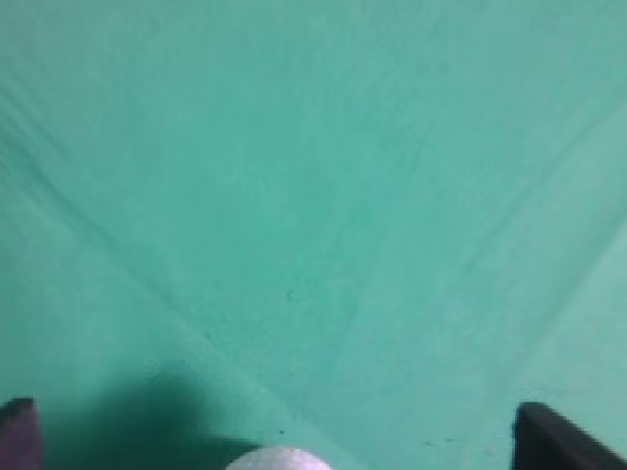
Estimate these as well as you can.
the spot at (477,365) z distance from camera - 23.9cm
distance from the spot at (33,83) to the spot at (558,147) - 19.2cm
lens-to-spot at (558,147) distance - 25.1cm
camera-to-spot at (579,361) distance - 24.1cm
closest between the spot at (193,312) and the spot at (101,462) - the spot at (101,462)
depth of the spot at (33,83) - 24.7cm
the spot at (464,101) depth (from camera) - 25.2cm
